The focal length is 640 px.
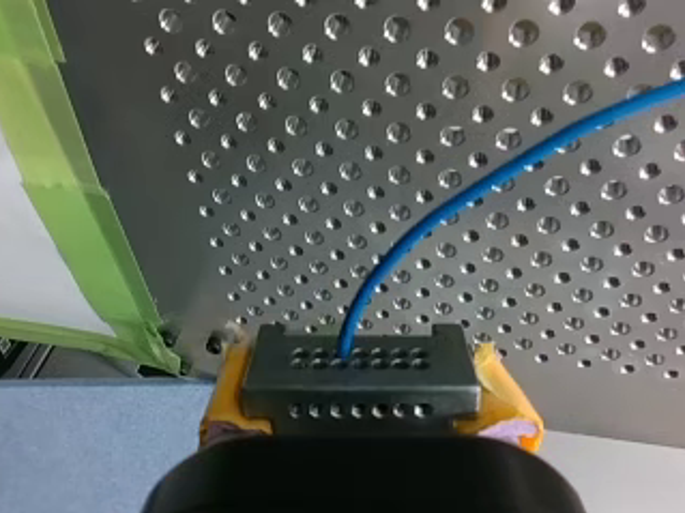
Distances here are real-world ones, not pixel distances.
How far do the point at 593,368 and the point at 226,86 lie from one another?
22.1cm

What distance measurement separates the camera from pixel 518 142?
238mm

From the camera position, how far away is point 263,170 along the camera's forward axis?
0.905ft

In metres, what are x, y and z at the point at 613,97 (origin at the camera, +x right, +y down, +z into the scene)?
(0.090, -0.053, 0.218)

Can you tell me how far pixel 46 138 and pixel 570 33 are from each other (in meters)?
0.220

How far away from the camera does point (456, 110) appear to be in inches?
9.20

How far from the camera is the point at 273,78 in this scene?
24.1 centimetres

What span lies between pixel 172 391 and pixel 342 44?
0.917 ft

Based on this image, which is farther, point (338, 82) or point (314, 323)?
point (314, 323)

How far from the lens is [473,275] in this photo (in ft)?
0.962

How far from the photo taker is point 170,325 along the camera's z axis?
0.380m

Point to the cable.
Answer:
(535, 155)

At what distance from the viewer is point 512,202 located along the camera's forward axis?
10.18 inches

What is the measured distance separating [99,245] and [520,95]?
225 millimetres

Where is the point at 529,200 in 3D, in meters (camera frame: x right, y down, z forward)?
(0.075, -0.022, 0.260)

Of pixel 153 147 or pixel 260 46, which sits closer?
pixel 260 46

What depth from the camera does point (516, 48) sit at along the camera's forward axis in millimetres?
212

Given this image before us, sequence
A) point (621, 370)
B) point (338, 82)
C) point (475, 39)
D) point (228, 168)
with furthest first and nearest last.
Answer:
1. point (621, 370)
2. point (228, 168)
3. point (338, 82)
4. point (475, 39)
